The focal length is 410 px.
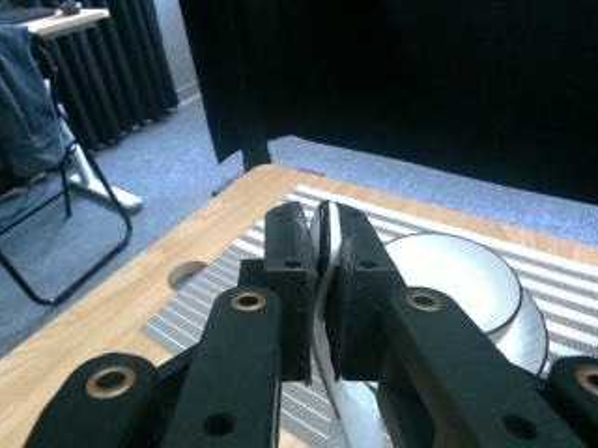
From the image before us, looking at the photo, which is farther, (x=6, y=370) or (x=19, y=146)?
(x=19, y=146)

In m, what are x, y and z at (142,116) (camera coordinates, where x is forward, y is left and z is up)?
(2.285, 0.899, 0.619)

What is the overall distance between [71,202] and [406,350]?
77.72 inches

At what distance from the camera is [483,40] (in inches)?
43.88

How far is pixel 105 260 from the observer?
1399 mm

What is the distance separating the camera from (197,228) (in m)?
0.528

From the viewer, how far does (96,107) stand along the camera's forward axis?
2015 mm

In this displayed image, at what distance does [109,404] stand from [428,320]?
1.96 inches

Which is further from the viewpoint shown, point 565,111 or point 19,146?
point 565,111

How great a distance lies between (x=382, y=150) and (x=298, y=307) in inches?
58.36

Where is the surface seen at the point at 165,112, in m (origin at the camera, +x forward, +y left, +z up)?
(2.391, 0.803, 0.668)

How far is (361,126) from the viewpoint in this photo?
148.7cm

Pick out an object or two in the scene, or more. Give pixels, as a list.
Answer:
- spoon [327, 232]

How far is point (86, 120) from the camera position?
1.997 metres

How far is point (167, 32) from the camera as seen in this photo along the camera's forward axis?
2295 millimetres

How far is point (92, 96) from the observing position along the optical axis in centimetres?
198.3

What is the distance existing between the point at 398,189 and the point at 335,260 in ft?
5.181

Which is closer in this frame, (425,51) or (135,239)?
(425,51)
